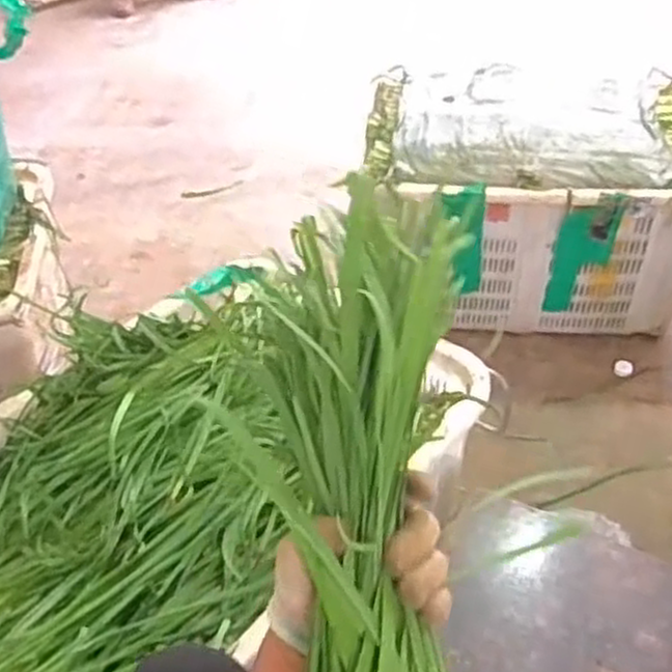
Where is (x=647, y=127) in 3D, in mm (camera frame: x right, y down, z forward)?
(577, -386, 1415)

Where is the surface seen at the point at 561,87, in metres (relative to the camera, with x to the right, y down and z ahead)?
(0.454, -0.499, 1.544)

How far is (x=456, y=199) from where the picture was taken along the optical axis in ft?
4.44

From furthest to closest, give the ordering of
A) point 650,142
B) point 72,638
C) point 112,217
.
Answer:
point 112,217 → point 650,142 → point 72,638

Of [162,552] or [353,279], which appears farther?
[162,552]

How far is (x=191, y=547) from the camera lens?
2.807 feet

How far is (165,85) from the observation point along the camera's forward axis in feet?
9.16

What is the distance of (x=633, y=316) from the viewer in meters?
1.51

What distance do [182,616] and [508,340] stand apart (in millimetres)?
960

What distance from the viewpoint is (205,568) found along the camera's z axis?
0.84 metres

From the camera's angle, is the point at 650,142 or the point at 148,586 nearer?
the point at 148,586

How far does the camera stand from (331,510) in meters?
0.47

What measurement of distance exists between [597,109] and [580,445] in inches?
25.36

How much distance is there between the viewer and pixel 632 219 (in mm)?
1349

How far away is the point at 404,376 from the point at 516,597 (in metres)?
0.48

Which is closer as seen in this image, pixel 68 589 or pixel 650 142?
pixel 68 589

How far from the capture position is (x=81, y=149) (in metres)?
2.62

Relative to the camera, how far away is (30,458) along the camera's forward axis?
38.15 inches

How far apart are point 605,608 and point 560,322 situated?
794mm

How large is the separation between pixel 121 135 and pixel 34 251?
149.0 centimetres

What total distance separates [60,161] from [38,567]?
1.93 metres

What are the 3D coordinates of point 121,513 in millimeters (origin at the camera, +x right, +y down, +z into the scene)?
(-241, 201, 895)

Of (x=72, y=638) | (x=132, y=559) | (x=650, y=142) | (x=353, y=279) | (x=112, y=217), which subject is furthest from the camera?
(x=112, y=217)
